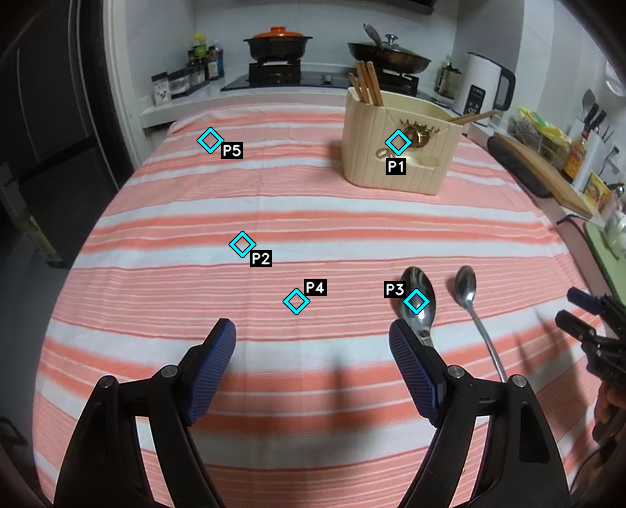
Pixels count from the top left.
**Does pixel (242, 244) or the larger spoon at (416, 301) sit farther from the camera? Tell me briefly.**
That's pixel (242, 244).

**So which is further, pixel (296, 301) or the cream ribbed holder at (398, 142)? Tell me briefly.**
The more distant is the cream ribbed holder at (398, 142).

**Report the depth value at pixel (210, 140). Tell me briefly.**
Somewhere near 432 millimeters.

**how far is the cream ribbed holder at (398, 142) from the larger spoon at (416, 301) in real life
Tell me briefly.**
They're about 206 millimeters apart.

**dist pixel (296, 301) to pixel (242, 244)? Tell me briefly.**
Somewhere around 90 millimeters.

